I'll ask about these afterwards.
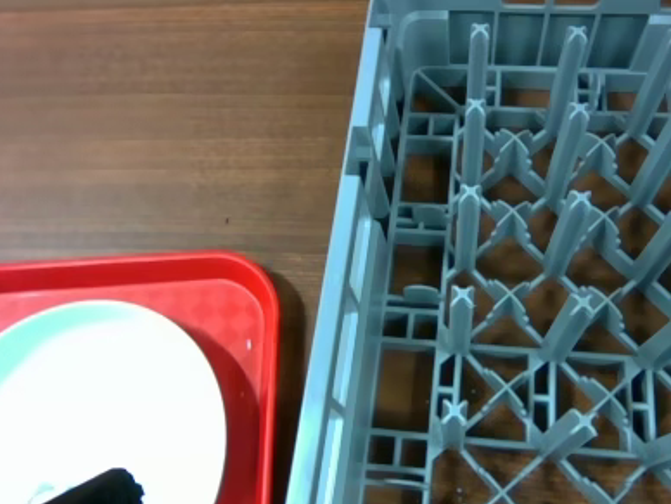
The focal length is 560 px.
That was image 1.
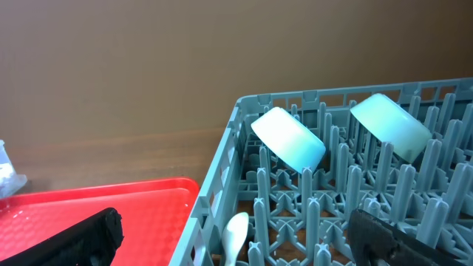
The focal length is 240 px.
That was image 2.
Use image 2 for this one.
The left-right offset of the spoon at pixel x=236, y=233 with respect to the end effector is 0.1 cm to the right.
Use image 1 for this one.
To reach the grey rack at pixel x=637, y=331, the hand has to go right.
